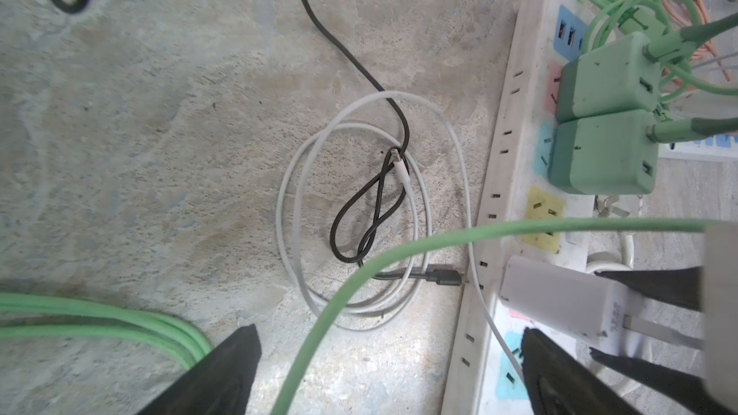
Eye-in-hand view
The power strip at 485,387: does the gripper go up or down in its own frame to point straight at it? Go down.
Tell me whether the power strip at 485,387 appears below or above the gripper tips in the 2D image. The power strip at 485,387 appears below the gripper tips in the 2D image.
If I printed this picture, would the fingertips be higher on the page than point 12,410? Yes.
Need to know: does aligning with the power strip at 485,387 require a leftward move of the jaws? no
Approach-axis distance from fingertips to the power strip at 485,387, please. Something like 0.031 meters.
